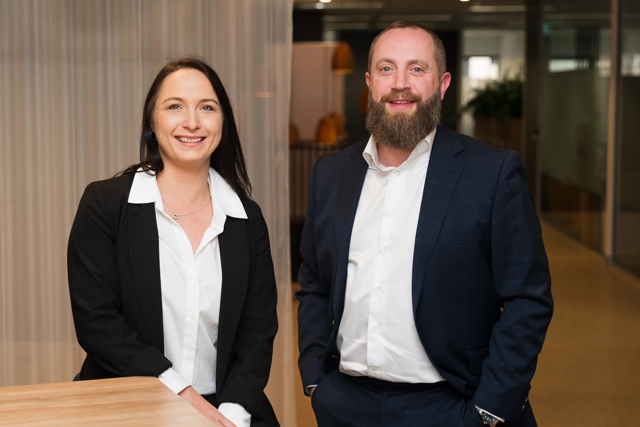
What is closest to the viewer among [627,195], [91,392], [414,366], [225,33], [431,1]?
[91,392]

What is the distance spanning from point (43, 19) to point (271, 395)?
1.92 m

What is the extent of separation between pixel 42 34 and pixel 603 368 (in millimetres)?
3803

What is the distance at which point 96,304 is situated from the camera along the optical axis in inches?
71.4

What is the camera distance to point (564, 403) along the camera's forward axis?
3.76m

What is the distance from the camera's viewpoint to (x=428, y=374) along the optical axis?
1.85 m

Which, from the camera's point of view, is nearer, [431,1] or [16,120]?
[16,120]

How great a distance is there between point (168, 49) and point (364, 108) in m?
4.60

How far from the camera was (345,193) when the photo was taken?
2001 mm

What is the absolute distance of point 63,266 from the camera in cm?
298

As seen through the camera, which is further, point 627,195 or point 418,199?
point 627,195

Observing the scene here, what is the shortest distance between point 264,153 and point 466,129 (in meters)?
13.4

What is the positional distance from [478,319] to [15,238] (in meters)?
2.13

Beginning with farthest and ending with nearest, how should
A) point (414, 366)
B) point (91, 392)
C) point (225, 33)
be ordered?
point (225, 33) → point (414, 366) → point (91, 392)

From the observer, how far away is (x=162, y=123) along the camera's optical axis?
1.90 meters

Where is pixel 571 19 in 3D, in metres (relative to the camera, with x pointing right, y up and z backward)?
(3.15, 2.43, -8.36)

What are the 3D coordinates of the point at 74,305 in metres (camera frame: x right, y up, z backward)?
(-0.68, -0.25, -1.83)

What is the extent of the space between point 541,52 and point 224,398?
918 cm

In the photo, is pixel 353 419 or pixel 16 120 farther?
pixel 16 120

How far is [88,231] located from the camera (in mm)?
1851

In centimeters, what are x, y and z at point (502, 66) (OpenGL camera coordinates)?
(416, 334, -1522)

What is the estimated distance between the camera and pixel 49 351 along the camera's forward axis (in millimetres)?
3023

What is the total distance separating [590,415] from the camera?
360 cm
